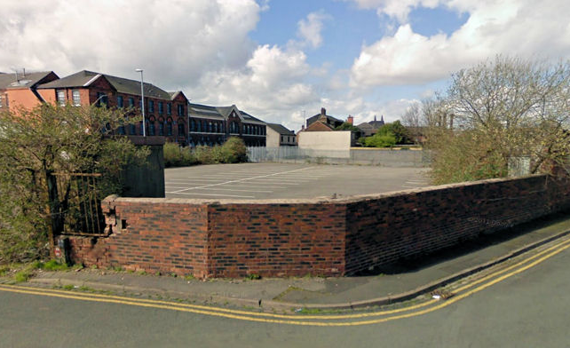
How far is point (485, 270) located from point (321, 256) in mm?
3628

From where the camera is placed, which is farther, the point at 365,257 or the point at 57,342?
the point at 365,257

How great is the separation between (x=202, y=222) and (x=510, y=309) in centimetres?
514

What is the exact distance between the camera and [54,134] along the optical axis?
22.2 ft

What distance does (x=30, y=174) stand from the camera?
6.84 meters

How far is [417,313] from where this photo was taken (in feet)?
16.5

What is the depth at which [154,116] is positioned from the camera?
97.2 ft

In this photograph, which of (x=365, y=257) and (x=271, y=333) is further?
(x=365, y=257)

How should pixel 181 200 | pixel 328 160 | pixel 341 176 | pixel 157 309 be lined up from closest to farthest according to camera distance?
pixel 157 309 < pixel 181 200 < pixel 341 176 < pixel 328 160

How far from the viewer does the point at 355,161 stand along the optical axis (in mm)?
46428

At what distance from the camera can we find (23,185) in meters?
6.83

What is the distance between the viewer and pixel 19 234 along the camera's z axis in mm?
6929

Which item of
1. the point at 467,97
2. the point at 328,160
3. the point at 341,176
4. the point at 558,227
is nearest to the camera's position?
the point at 558,227

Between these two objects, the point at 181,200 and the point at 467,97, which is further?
the point at 467,97

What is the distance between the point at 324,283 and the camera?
603 centimetres

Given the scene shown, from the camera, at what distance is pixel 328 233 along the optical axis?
243 inches

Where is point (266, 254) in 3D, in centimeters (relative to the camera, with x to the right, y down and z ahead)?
(-32, 147, 619)

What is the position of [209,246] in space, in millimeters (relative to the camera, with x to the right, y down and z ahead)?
(-1336, 1305, 6122)

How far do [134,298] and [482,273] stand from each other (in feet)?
21.6

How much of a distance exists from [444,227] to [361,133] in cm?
7383

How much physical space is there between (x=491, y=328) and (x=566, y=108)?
10346 mm

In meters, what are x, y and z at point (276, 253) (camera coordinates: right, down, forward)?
(-0.15, 1.46, 6.21)

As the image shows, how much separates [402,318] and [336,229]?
1870 millimetres
